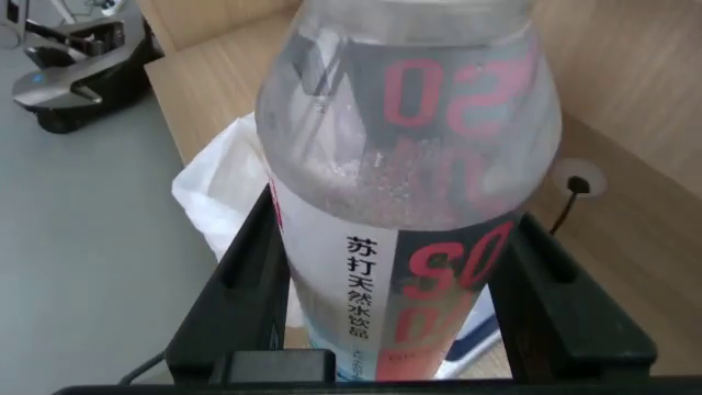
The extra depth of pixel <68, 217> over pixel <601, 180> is 0.92 m.
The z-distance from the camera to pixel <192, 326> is 0.07 m.
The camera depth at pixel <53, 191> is 1.42 m.
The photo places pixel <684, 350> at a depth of 0.31 m.
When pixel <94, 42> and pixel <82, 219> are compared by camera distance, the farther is pixel <94, 42>.
